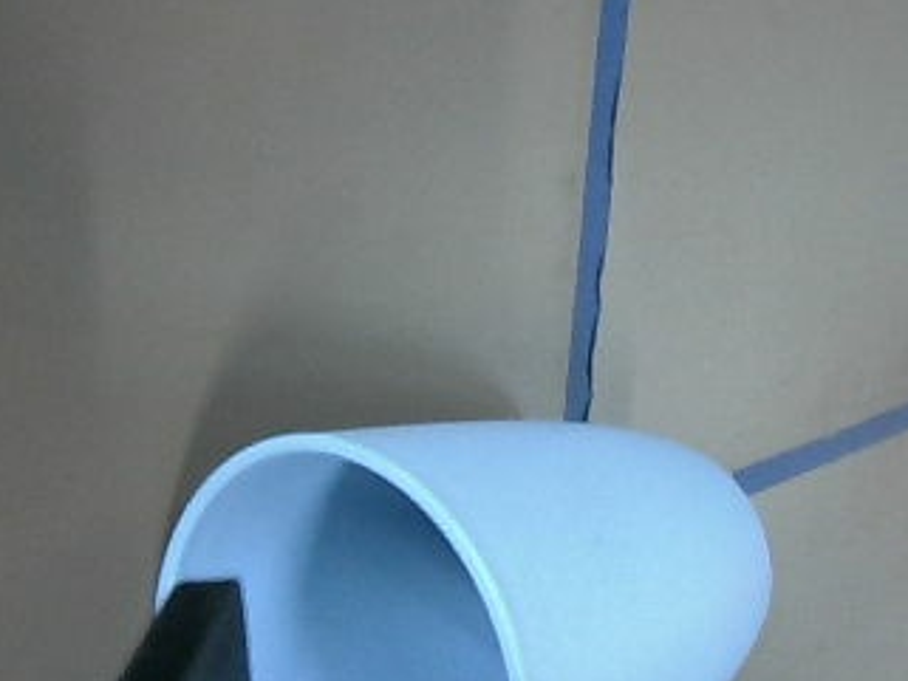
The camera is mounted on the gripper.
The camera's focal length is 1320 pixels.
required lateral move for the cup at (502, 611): left
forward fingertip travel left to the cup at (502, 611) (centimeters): 2
